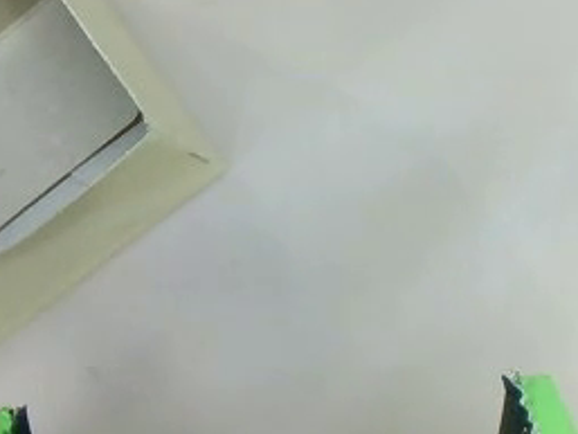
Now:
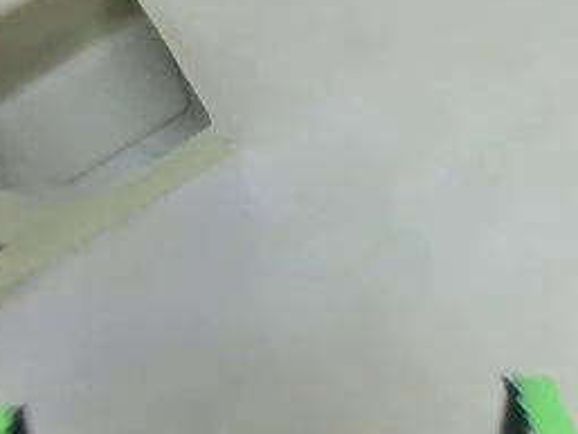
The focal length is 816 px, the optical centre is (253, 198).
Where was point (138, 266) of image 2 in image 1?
[88, 367]
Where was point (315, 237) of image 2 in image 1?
[360, 299]
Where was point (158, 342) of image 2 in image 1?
out of view
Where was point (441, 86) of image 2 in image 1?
[532, 41]
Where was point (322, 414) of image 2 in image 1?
out of view
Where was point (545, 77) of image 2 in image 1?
out of view
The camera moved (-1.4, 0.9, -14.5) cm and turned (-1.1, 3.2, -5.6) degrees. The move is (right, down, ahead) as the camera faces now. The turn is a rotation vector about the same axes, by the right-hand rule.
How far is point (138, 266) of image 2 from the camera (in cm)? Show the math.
Same point in image 1: (88, 367)
Lens distortion: small
Corrected for the turn = (88, 367) rotated by (1.1, -3.2, 5.6) degrees = (26, 334)
Parallax in x = 26 - 138 = -112 px
Pixels from centre = 26 - 253 = -227 px
Depth = (focal length × move right - pixels from centre × move ahead) / parallax = (816 × (-1.4) - (-227) × (-14.5)) / (-112) = (-1142.4 - 3291.5) / (-112) = -4433.9 / (-112) = 39.6 cm
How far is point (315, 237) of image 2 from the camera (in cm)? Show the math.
Same point in image 1: (360, 299)
Lens distortion: small
Corrected for the turn = (360, 299) rotated by (1.1, -3.2, 5.6) degrees = (304, 290)
Parallax in y = 290 - 237 = 53 px
Pixels from centre = 290 - 198 = 92 px
Depth = (focal length × move down - pixels from centre × move ahead) / parallax = (816 × 0.9 - 92 × (-14.5)) / 53 = (734.4 - (-1334)) / 53 = 2068.4 / 53 = 39.0 cm
